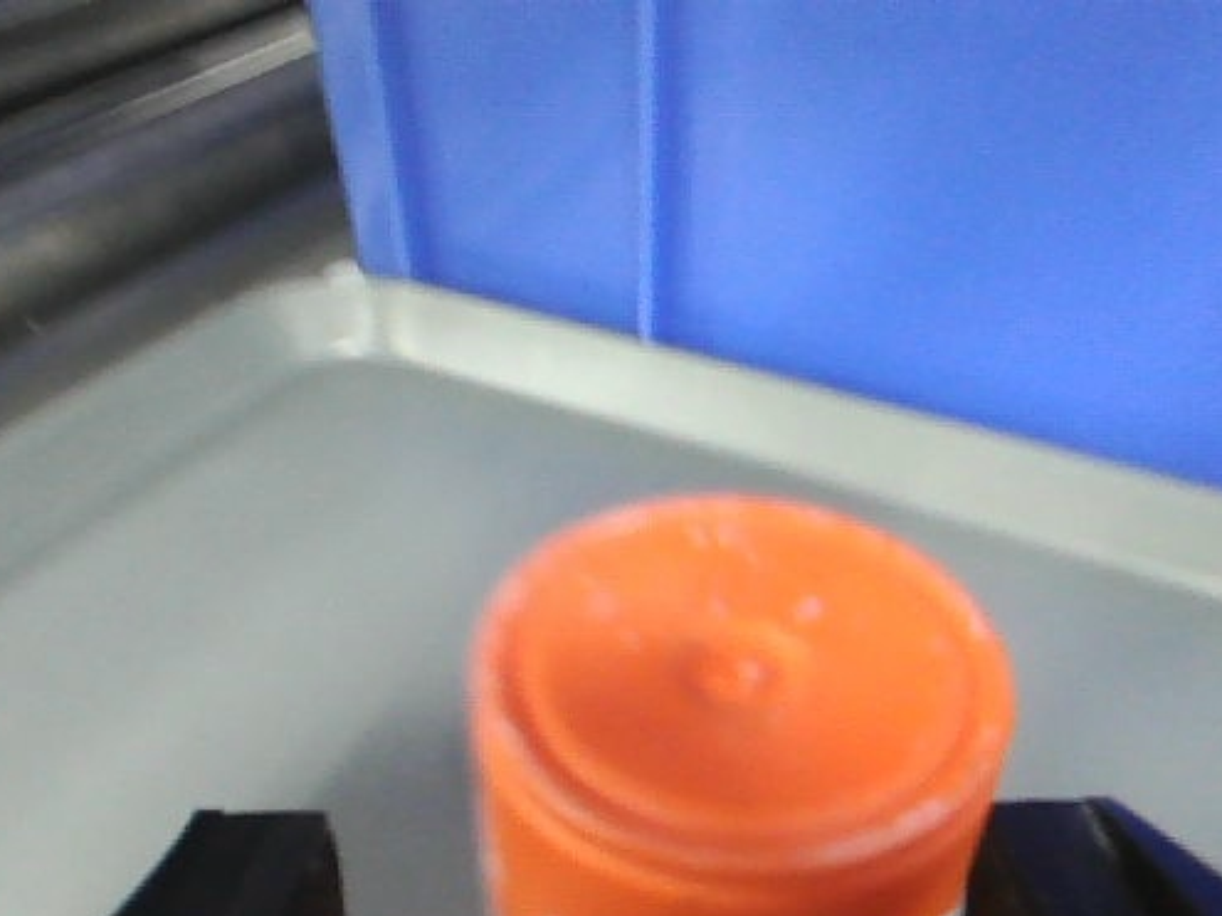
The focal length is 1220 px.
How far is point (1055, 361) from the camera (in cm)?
23.6
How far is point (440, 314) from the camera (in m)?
0.285
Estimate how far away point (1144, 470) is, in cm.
23.9
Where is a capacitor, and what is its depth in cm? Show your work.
Position in the image: (739, 818)
Edge pixels: (482, 840), (978, 840)
Size in pixels = 978 − 482 = 496 px
Physical size ≈ 3.8 cm
Distance from the camera = focal length × physical size / size in pixels = 1220 × 3.8 / 496 = 9.3 cm
